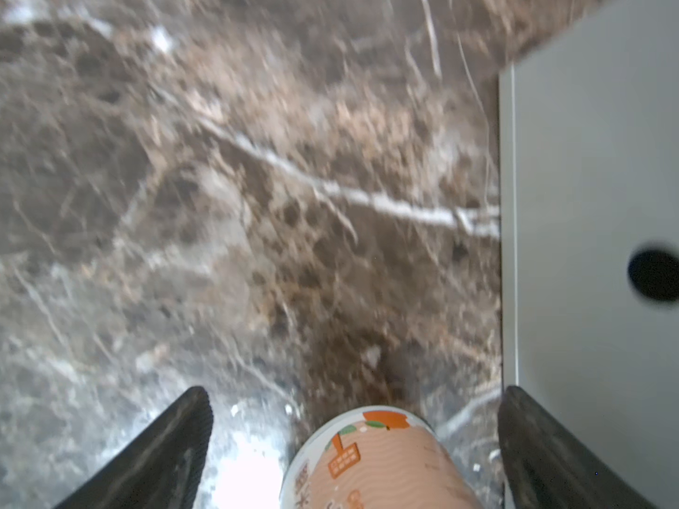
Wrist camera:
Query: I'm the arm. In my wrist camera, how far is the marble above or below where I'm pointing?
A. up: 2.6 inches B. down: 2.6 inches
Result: A
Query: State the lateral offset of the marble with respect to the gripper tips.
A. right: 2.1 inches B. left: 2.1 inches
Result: B
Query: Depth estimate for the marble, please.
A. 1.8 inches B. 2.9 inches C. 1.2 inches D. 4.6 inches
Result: D
